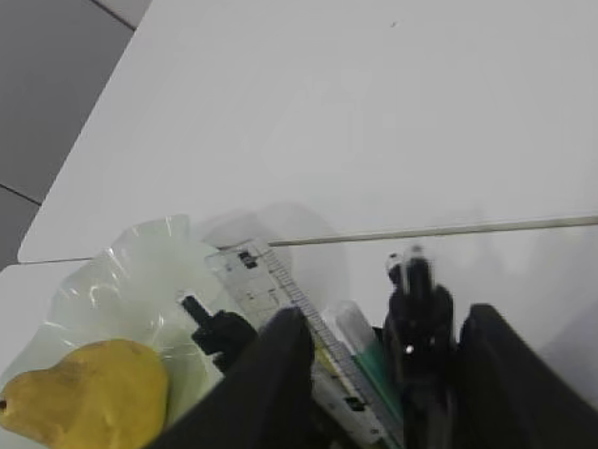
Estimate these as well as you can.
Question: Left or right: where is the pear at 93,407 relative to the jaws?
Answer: Left.

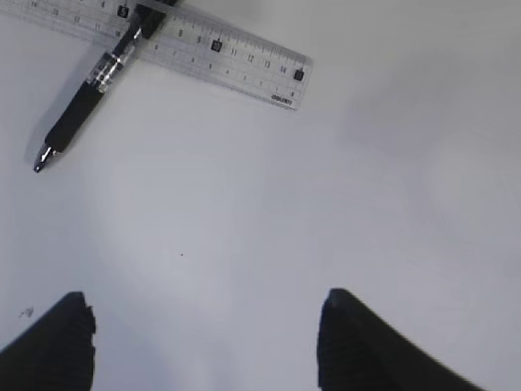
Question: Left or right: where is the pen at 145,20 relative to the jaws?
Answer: Left.

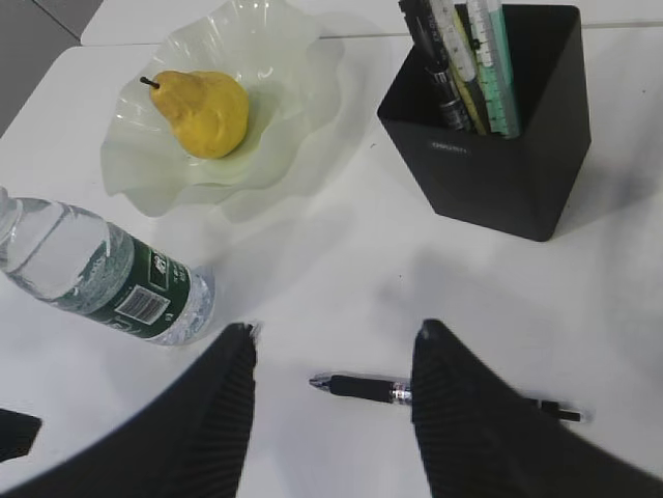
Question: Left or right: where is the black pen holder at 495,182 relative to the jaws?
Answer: Right.

